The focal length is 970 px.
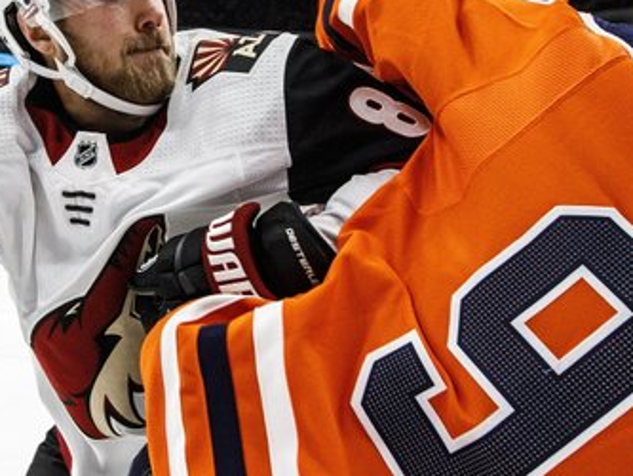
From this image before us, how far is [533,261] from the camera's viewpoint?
2.04 feet

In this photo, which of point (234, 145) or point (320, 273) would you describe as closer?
point (320, 273)

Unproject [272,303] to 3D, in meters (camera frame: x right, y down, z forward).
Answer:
(-0.03, 0.05, 0.70)

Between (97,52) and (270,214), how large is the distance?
56 centimetres

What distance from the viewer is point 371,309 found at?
677 millimetres

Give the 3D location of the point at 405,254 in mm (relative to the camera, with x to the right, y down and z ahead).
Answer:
(64, 12, 693)

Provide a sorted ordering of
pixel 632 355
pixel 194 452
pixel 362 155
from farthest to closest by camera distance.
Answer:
1. pixel 362 155
2. pixel 194 452
3. pixel 632 355

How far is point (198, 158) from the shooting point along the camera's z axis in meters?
1.14

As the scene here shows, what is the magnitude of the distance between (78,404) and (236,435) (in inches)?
25.4

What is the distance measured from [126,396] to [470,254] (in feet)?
2.21

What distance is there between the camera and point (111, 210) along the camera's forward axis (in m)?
1.16

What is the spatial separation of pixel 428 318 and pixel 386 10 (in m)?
0.27

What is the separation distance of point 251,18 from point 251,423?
27244 mm

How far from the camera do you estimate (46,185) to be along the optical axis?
1218 millimetres

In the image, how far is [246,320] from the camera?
695 millimetres

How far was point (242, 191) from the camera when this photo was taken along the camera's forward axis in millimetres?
1126

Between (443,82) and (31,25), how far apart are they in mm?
756

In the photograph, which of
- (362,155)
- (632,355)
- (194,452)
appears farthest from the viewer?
(362,155)

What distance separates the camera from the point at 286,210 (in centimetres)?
81

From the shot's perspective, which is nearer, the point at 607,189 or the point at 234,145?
the point at 607,189

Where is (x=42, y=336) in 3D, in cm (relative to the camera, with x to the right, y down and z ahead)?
(-34, 13, 124)

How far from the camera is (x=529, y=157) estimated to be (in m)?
0.64
